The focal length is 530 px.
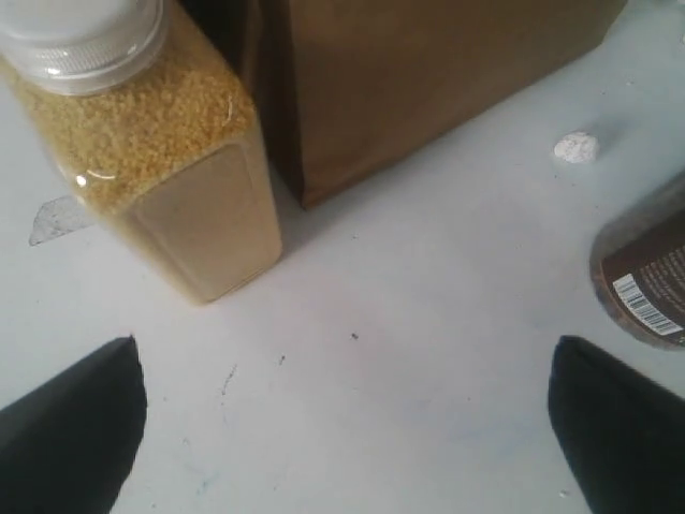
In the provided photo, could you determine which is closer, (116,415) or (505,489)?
(116,415)

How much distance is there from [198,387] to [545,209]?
0.651 feet

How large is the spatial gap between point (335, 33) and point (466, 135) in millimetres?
155

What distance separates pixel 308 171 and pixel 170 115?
0.096 metres

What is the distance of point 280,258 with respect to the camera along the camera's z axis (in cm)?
26.5

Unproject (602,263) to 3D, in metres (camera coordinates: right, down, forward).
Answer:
(0.116, 0.003, 0.237)

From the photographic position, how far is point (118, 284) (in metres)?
0.257

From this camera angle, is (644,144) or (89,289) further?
(644,144)

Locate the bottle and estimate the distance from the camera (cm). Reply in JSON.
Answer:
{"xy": [150, 150], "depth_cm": 13.7}

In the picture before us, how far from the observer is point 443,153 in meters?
0.294

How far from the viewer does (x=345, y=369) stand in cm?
24.9

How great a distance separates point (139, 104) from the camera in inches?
5.38

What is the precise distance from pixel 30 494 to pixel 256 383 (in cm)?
16.6

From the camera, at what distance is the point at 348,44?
170mm

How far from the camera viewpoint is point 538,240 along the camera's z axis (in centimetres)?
27.8

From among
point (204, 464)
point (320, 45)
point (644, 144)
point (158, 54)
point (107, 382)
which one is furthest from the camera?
point (644, 144)

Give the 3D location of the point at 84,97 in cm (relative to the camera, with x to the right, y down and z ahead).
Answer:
(-6.5, -4.0, 13.2)

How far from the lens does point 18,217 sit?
0.267 m
